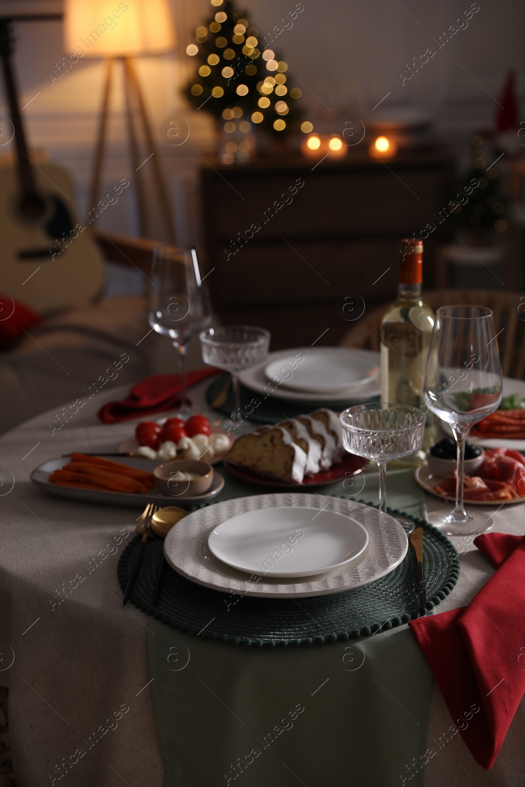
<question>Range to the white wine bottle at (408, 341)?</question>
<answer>4.8 feet</answer>
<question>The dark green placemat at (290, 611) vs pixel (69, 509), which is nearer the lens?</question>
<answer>The dark green placemat at (290, 611)</answer>
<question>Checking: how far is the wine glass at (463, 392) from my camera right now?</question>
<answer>4.2 feet</answer>
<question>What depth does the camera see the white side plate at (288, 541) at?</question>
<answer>4.1 feet</answer>
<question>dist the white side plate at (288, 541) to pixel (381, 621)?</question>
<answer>0.5 feet</answer>
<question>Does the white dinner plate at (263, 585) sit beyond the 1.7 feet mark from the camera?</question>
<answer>Yes</answer>
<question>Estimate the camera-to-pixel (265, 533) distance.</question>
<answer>4.1 feet</answer>
